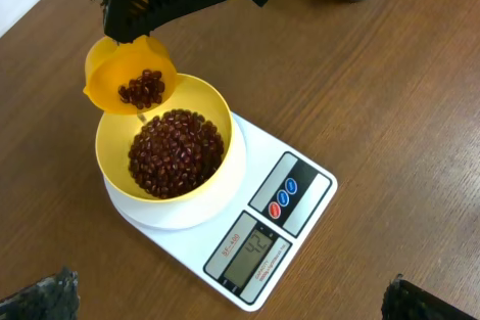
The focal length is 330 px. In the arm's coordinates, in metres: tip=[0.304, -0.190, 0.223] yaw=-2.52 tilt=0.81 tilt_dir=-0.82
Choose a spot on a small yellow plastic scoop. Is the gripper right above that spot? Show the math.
Small yellow plastic scoop: pixel (112, 67)
Where the gripper would land: (265, 297)
Offset right in the picture ≈ -0.093 m
Offset up in the picture ≈ 0.143 m
Picture right, in the arm's axes = (cos(yaw), sin(yaw)) = (cos(-2.52), sin(-2.52)) = (-0.813, -0.582)
Picture up, in the arm's axes = (-sin(yaw), cos(yaw)) = (0.582, -0.813)
Move = offset right × picture right + offset up × picture up = -0.093 × (-0.813, -0.582) + 0.143 × (0.582, -0.813) = (0.159, -0.062) m
Target = tip + move = (0.304, -0.190) + (0.159, -0.062) = (0.463, -0.252) m
Length of the move = √(0.159² + (-0.062)²) = 0.171 m
Lined up (within 0.02 m)? 0.171 ≥ 0.02, so no
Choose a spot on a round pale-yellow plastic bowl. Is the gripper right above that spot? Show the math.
Round pale-yellow plastic bowl: pixel (176, 151)
Where the gripper would land: (265, 297)
Offset right in the picture ≈ -0.079 m
Offset up in the picture ≈ 0.128 m
Picture right, in the arm's axes = (cos(yaw), sin(yaw)) = (cos(-2.52), sin(-2.52)) = (-0.813, -0.582)
Picture up, in the arm's axes = (-sin(yaw), cos(yaw)) = (0.582, -0.813)
Move = offset right × picture right + offset up × picture up = -0.079 × (-0.813, -0.582) + 0.128 × (0.582, -0.813) = (0.139, -0.058) m
Target = tip + move = (0.304, -0.190) + (0.139, -0.058) = (0.443, -0.248) m
Length of the move = √(0.139² + (-0.058)²) = 0.151 m
Lined up (within 0.02 m)? 0.151 ≥ 0.02, so no
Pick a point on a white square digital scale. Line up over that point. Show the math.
White square digital scale: pixel (259, 155)
Where the gripper would land: (265, 297)
Offset right in the picture ≈ -0.003 m
Offset up in the picture ≈ 0.134 m
Picture right, in the arm's axes = (cos(yaw), sin(yaw)) = (cos(-2.52), sin(-2.52)) = (-0.813, -0.582)
Picture up, in the arm's axes = (-sin(yaw), cos(yaw)) = (0.582, -0.813)
Move = offset right × picture right + offset up × picture up = -0.003 × (-0.813, -0.582) + 0.134 × (0.582, -0.813) = (0.080, -0.107) m
Target = tip + move = (0.304, -0.190) + (0.080, -0.107) = (0.384, -0.297) m
Length of the move = √(0.080² + (-0.107)²) = 0.134 m
Lined up before moving (within 0.02 m)? 0.134 ≥ 0.02, so no
